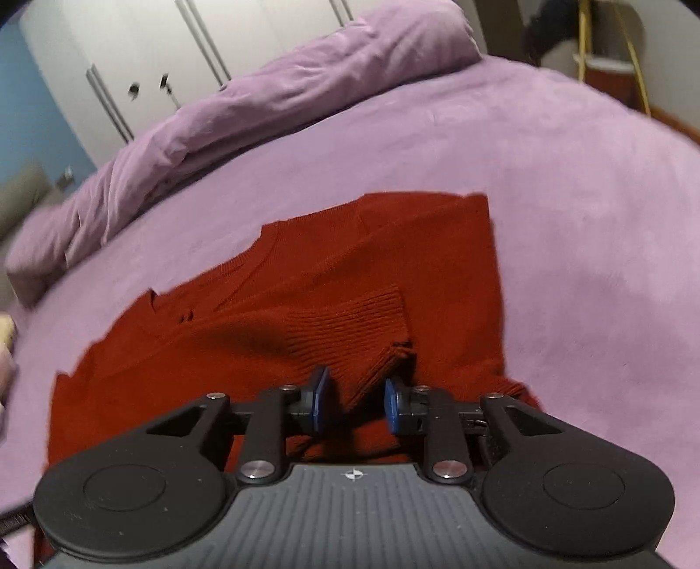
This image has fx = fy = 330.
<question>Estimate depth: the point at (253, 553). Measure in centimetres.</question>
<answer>3.5</answer>
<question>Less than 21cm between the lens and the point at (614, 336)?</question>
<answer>yep</answer>
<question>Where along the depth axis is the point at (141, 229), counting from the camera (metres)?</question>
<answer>0.574</answer>
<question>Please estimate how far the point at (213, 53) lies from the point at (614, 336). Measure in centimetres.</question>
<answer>213.2</answer>
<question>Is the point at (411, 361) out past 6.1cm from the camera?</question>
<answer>yep</answer>
